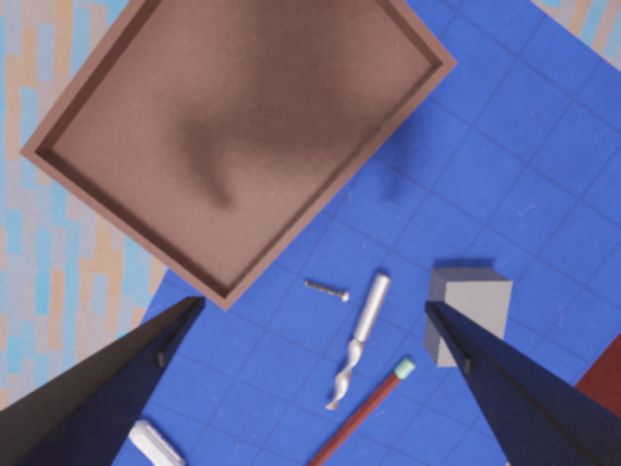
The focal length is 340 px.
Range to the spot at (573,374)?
Around 26.4 cm.

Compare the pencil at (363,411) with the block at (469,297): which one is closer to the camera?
The block.

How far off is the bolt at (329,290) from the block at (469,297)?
Around 9.0 cm.

